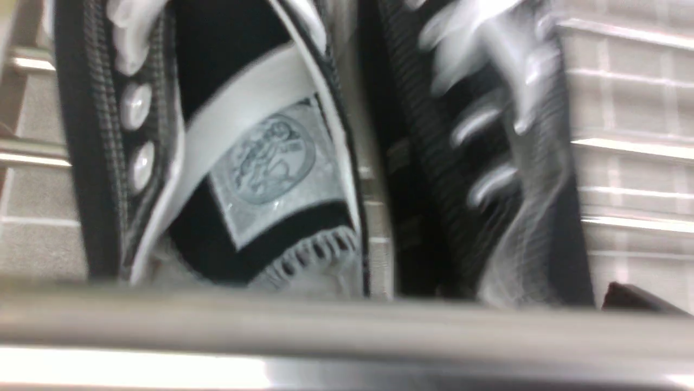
depth from camera for the surface at 570,18
34.4 centimeters
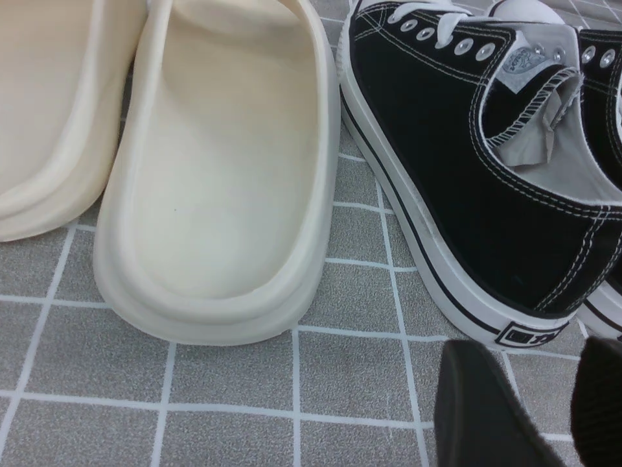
depth from camera for the surface at 565,184
25.4 centimeters
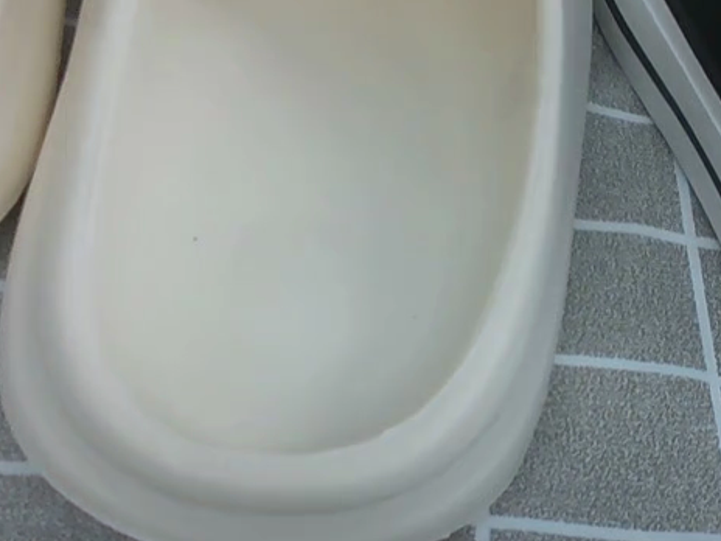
depth from camera for the surface at 204,291
24.1 centimeters
